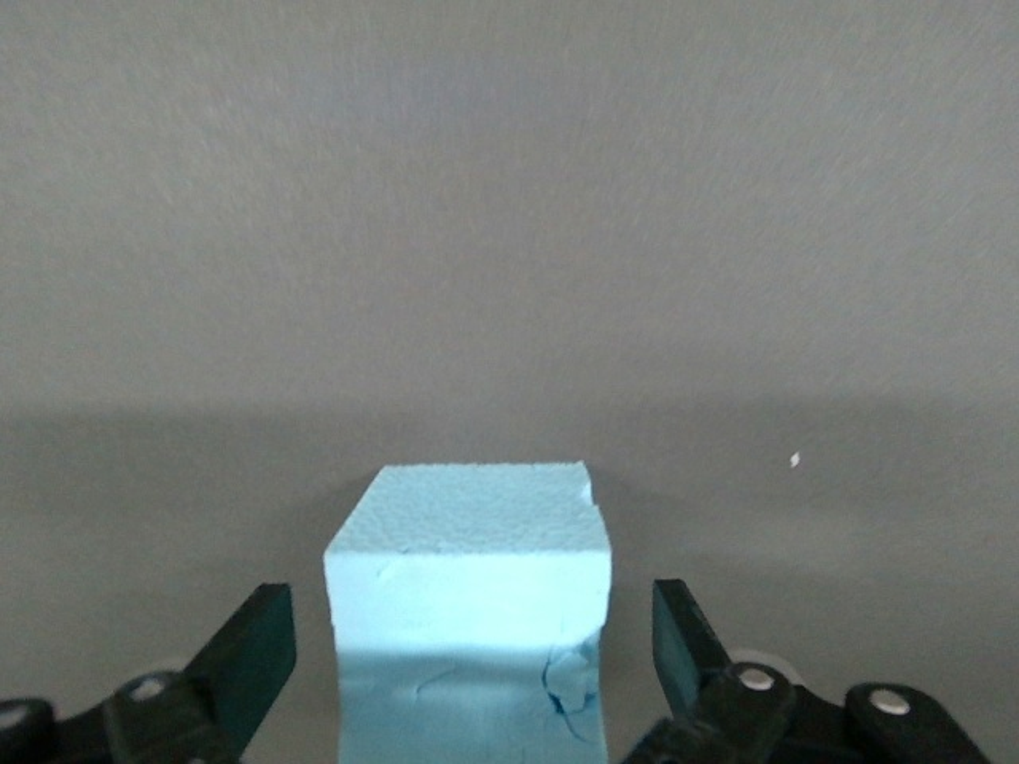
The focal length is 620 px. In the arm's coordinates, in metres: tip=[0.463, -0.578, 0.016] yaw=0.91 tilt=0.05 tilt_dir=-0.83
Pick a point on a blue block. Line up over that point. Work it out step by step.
Blue block: at (472, 615)
Where the gripper would land: (475, 622)
Gap right in the picture ≈ 0.002 m
Gap up in the picture ≈ 0.019 m
Picture right, in the arm's axes = (cos(yaw), sin(yaw)) = (cos(0.91), sin(0.91)) = (0.614, 0.790)
Picture up, in the arm's axes = (-sin(yaw), cos(yaw)) = (-0.790, 0.614)
Move = gap right × picture right + gap up × picture up = 0.002 × (0.614, 0.790) + 0.019 × (-0.790, 0.614) = (-0.014, 0.013) m
Target = tip + move = (0.463, -0.578) + (-0.014, 0.013) = (0.449, -0.565) m
Length of the move = √((-0.014)² + 0.013²) = 0.019 m
Lined up to begin with (within 0.02 m)? 0.019 < 0.02, so yes
